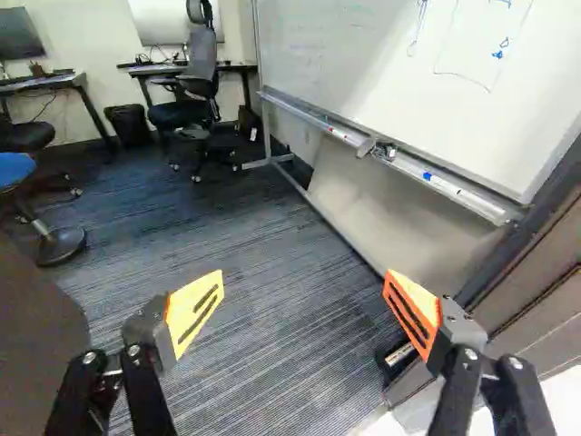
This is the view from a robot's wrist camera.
- From this vantage point, how far off is the stool at [59, 246]? Round it.
- approximately 1.2 meters
- For the surface at [375, 406] and the surface at [241, 256], whose distance to the camera is larger?
- the surface at [241, 256]
- Tell me the distance from the camera to the whiteboard at [363, 64]. Round it.
- approximately 0.8 meters
- Which one's nearer, the surface at [224, 137] or the office chair at [192, 91]?
- the office chair at [192, 91]
- i need the depth for the surface at [108, 114]
Round it.
- approximately 2.2 meters
- Measure the office chair at [192, 91] to the surface at [290, 125], straight line. Round it.
- approximately 0.9 meters
- Please determine how far apart the stool at [59, 246] and the whiteboard at [363, 64] are. Round it.
- approximately 1.8 meters
